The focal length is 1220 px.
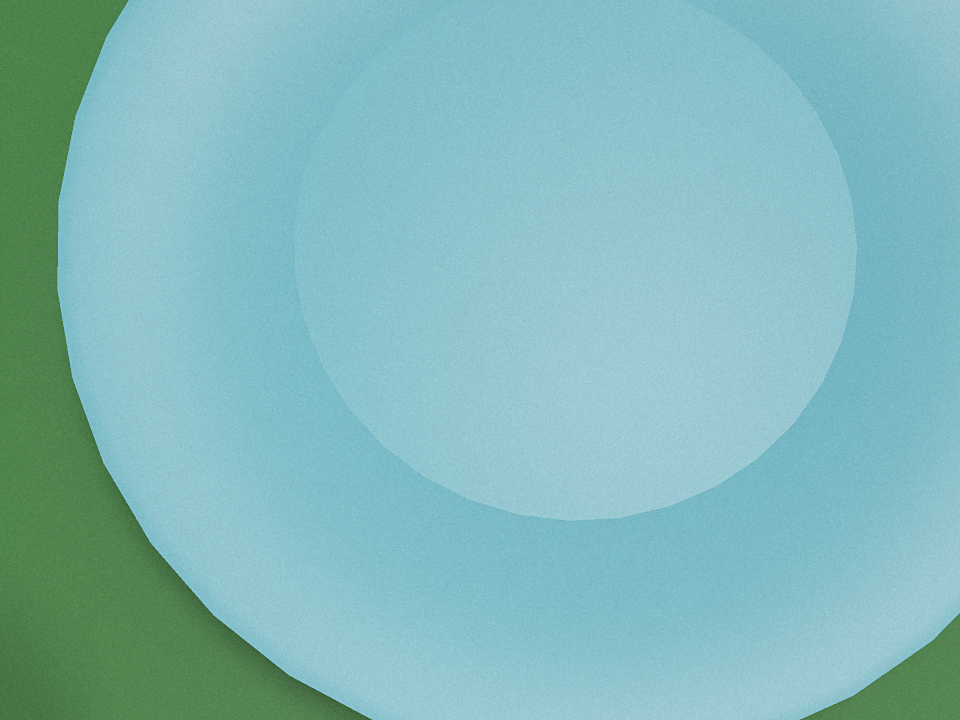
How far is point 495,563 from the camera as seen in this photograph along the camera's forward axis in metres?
0.211

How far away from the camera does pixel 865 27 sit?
228mm

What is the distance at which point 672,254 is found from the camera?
226 mm

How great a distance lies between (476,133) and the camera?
9.10 inches

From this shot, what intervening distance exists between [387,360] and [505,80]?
0.059m

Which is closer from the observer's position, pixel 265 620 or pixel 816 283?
pixel 265 620

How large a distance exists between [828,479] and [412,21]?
0.381 feet

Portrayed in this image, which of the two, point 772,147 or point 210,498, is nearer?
point 210,498

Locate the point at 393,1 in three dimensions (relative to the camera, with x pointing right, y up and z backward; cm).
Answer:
(-1.7, 6.9, -23.4)

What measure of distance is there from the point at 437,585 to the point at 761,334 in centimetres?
7.5

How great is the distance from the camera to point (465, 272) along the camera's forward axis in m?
0.226

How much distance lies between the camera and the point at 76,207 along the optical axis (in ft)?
0.709

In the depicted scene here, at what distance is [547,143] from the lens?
0.231 metres

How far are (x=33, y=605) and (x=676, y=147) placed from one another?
5.72 inches

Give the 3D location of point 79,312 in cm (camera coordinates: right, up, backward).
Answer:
(-7.0, 0.8, -21.2)

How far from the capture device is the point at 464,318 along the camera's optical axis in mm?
224

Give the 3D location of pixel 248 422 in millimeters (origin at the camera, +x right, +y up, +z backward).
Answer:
(-41, -11, -214)

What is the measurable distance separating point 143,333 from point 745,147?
4.58 inches

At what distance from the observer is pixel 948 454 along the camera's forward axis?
210 millimetres

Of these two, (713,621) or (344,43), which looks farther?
(344,43)

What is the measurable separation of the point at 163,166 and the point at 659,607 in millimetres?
118
